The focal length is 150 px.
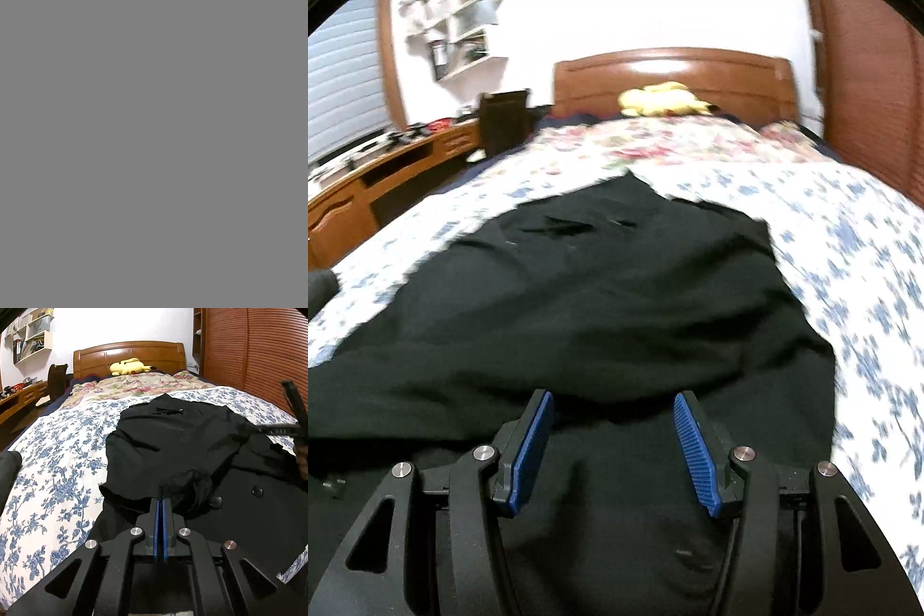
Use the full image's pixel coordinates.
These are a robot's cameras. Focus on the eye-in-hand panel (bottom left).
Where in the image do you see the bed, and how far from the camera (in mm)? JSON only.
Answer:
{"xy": [46, 459], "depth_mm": 313}

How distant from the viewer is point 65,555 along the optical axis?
0.409ft

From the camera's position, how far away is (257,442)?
319 mm

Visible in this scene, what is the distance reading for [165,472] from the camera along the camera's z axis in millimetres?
220

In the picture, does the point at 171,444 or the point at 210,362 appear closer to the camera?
the point at 171,444

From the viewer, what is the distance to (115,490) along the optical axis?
0.198 meters

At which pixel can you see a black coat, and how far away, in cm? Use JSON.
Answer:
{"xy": [188, 450], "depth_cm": 28.3}

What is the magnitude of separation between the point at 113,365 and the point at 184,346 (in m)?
1.035

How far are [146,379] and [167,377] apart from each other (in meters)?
0.213

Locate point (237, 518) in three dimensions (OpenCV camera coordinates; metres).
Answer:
(0.110, 0.075, 0.163)

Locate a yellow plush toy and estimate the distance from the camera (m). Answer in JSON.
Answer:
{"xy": [129, 366], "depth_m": 1.363}

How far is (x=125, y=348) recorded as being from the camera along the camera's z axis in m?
1.377

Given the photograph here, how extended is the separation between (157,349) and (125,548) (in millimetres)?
2036

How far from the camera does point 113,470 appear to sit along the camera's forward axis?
9.67 inches

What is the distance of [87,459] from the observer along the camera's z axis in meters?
0.290

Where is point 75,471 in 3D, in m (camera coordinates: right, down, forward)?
(-0.164, 0.017, 0.273)

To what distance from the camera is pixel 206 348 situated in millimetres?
1233

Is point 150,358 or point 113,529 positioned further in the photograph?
point 150,358

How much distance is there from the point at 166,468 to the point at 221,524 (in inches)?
4.67

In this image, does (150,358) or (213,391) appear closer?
(213,391)

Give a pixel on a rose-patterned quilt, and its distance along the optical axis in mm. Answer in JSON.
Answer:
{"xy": [136, 386], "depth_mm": 1069}
